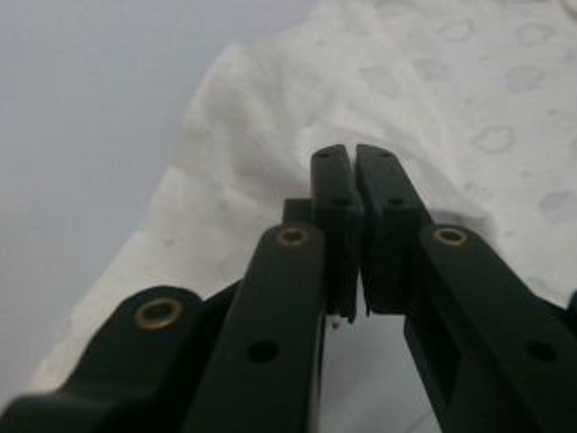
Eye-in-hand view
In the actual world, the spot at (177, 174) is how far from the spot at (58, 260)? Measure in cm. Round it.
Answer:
5 centimeters
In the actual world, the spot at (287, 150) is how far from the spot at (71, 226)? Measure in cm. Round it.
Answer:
8 centimeters
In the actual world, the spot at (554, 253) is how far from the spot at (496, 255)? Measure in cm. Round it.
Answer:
9 centimeters
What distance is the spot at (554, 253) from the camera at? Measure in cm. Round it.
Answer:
13 centimeters
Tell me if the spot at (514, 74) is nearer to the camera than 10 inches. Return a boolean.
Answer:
true
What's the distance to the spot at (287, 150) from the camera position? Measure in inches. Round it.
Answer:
6 inches
